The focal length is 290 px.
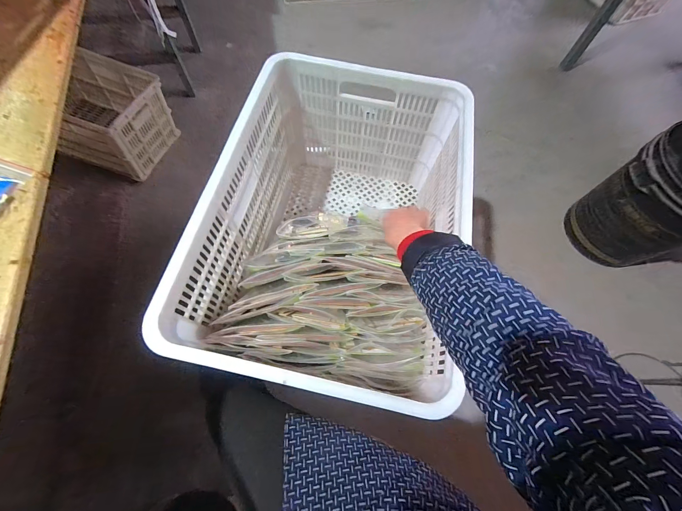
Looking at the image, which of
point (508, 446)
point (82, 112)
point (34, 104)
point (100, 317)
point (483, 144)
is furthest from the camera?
point (483, 144)

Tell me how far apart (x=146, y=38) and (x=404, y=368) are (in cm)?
196.9

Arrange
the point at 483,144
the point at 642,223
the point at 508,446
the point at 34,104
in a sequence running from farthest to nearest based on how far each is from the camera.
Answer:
1. the point at 483,144
2. the point at 642,223
3. the point at 34,104
4. the point at 508,446

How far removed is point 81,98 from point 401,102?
1.32 m

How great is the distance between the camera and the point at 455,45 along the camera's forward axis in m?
1.66

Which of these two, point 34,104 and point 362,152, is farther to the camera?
point 362,152

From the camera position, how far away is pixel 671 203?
2.704 feet

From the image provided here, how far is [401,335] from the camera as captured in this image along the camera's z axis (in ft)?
1.67

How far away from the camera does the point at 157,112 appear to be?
1079mm

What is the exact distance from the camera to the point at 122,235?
106.1cm

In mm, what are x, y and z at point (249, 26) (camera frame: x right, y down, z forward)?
(-474, -1183, 1503)

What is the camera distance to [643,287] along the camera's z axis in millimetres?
1232

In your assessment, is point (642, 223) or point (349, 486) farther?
point (642, 223)

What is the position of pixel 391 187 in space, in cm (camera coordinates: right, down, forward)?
(14.7, -19.6, 84.0)

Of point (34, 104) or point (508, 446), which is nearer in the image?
point (508, 446)

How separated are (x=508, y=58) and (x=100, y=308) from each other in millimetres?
2167

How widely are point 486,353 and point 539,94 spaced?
62.14 inches

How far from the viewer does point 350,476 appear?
39.9 centimetres

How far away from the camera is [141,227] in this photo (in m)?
1.11

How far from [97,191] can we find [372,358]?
158.4 cm

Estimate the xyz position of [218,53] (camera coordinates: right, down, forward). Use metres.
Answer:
(-0.623, -1.022, 1.476)

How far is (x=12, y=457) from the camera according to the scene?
0.90 meters

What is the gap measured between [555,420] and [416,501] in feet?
0.86
